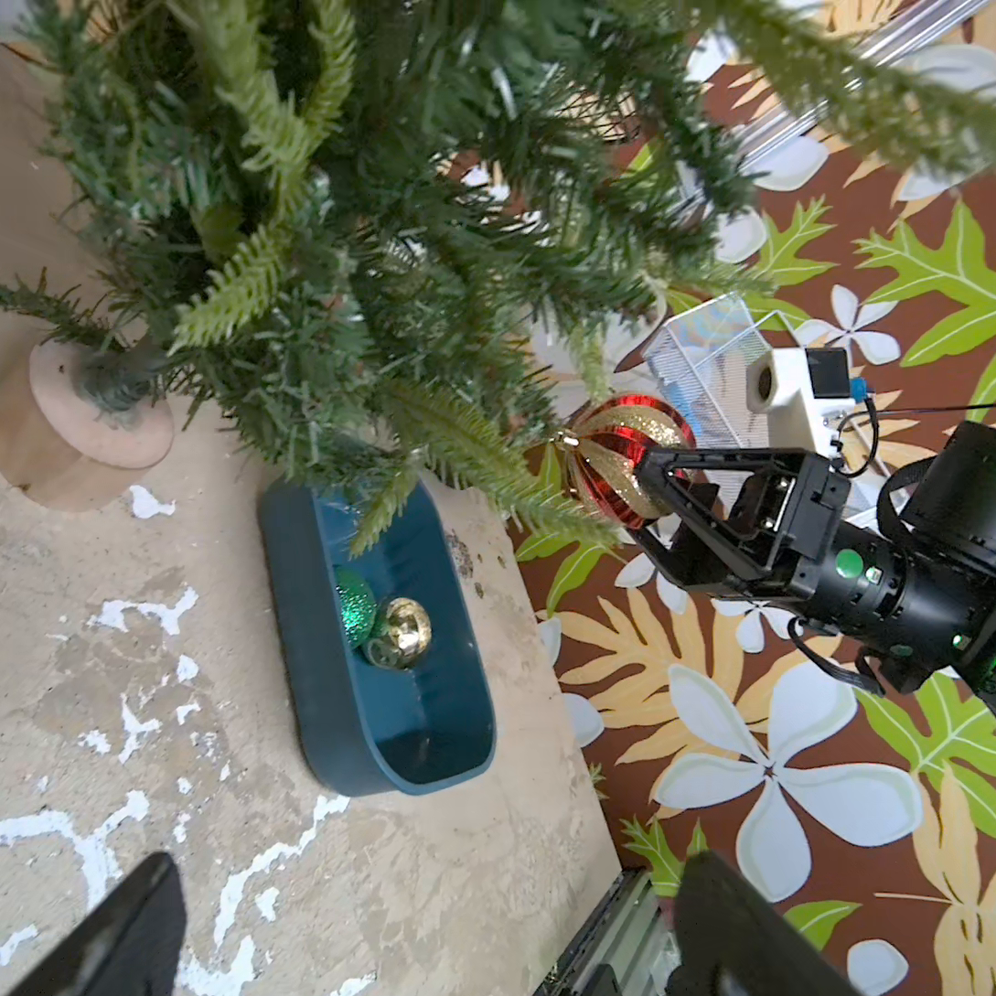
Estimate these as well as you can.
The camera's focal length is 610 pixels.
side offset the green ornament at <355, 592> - left by 5 centimetres
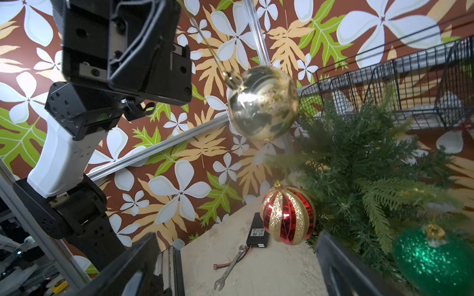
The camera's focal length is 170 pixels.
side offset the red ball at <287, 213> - right by 6 centimetres
